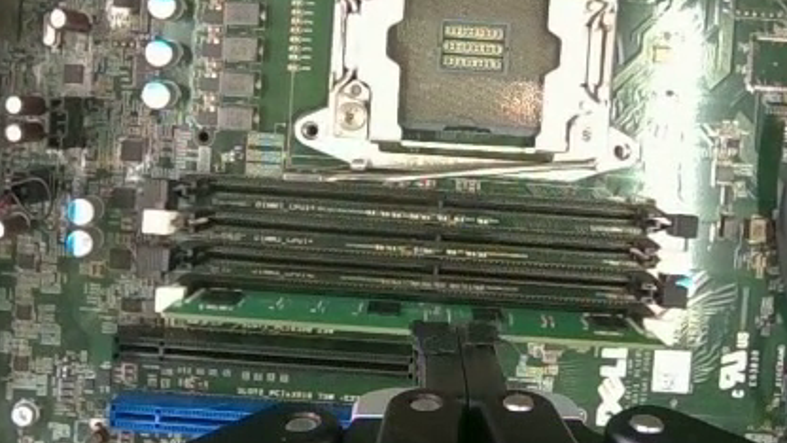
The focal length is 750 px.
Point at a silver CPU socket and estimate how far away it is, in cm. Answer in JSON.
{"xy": [475, 23], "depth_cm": 22.4}
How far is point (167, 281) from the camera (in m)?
0.22
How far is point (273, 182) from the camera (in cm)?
22.6
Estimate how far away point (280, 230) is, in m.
0.23
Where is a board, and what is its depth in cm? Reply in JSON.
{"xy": [761, 21], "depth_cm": 22.7}
